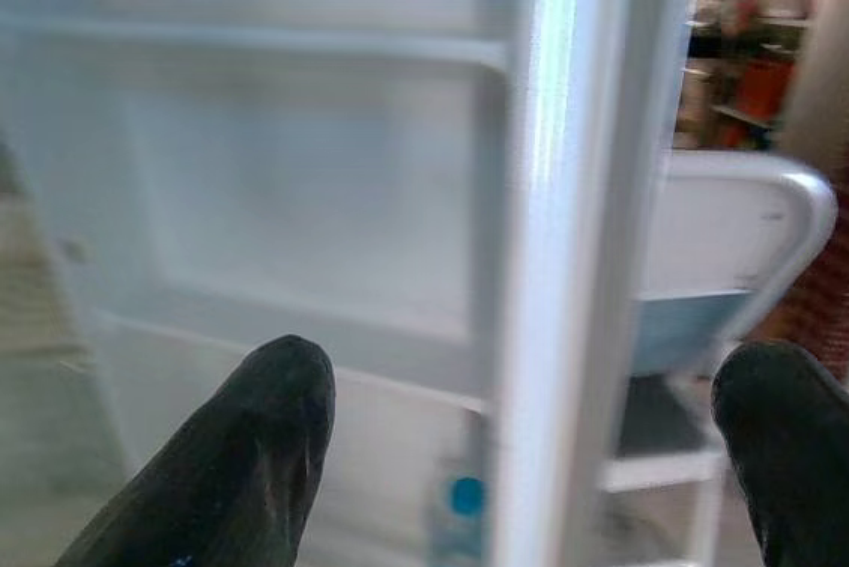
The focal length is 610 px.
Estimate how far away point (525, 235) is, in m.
0.296
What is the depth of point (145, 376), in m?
0.500
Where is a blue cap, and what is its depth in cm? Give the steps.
Location: (466, 489)
Endpoints: (468, 477), (468, 515)
Apparent span = 515 - 477 = 38 px
Actual span ≈ 2.8 cm
Distance = focal length * actual span / apparent span = 610 * 2.8 / 38 = 44.9 cm
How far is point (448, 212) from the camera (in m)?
0.384
